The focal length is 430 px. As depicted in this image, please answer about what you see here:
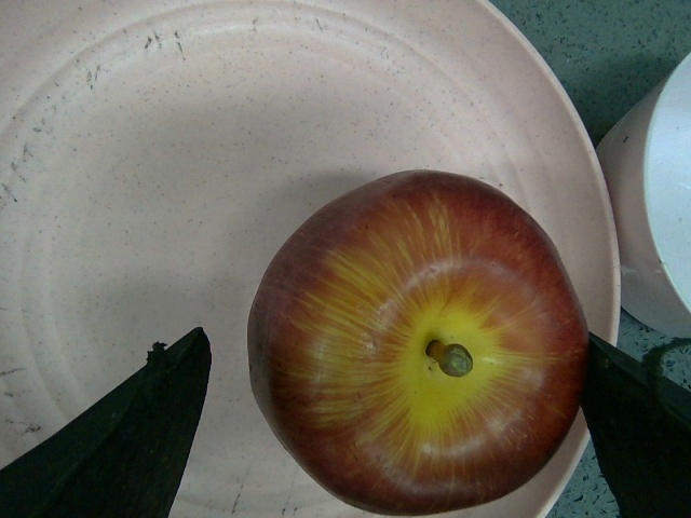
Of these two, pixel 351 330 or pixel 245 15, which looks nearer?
pixel 351 330

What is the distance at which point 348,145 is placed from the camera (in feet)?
0.523

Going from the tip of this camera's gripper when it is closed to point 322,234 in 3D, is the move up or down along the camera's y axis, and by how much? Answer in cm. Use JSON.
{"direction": "up", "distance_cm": 2.5}

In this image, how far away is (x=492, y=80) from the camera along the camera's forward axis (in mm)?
154

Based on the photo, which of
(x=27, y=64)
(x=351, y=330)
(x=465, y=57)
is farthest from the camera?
(x=465, y=57)

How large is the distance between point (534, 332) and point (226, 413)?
0.103 meters

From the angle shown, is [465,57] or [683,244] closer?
[465,57]

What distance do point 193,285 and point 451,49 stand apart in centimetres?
12.4

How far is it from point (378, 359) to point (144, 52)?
0.443 ft

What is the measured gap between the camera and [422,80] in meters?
0.161

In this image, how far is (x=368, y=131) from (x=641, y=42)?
0.453 feet

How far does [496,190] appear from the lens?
0.095 metres

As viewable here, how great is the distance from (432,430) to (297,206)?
0.095 metres

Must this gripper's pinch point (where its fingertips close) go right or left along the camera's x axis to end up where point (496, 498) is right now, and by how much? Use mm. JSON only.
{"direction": "right", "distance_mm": 21}

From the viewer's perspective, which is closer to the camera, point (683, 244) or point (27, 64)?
point (27, 64)

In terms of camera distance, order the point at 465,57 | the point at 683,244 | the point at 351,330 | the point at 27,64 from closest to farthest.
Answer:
the point at 351,330 < the point at 27,64 < the point at 465,57 < the point at 683,244

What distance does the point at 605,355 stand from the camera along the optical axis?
0.290 ft

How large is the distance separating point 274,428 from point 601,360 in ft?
0.228

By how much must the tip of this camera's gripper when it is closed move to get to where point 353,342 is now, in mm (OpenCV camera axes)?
(-9, -4, -23)

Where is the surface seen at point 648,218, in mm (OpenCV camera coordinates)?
(92, -14, 129)

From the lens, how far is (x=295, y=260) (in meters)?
0.093

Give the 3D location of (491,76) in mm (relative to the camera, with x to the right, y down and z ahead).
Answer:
(53, -68, 153)

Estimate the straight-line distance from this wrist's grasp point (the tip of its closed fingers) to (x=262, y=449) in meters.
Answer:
0.070

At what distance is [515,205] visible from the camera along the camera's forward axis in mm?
93

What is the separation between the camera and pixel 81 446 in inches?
2.54

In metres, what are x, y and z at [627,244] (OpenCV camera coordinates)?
(0.094, -0.007, 0.141)

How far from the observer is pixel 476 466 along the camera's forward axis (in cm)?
8.4
